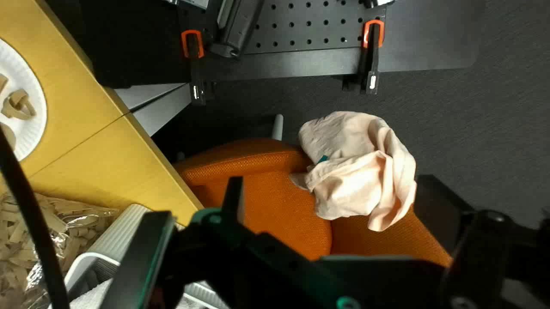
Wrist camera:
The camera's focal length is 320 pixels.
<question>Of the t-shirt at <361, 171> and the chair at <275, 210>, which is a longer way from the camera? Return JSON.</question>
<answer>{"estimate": "chair"}</answer>
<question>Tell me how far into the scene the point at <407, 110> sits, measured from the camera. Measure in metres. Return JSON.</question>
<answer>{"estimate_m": 1.358}</answer>
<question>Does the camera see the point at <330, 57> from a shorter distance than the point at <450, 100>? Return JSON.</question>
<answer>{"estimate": true}</answer>
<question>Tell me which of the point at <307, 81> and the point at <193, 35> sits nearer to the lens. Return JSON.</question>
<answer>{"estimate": "point at <193, 35>"}</answer>
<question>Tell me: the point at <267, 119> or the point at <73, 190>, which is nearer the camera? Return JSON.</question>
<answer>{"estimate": "point at <73, 190>"}</answer>
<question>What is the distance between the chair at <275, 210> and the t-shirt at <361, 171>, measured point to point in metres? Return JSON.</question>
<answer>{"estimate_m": 0.469}</answer>
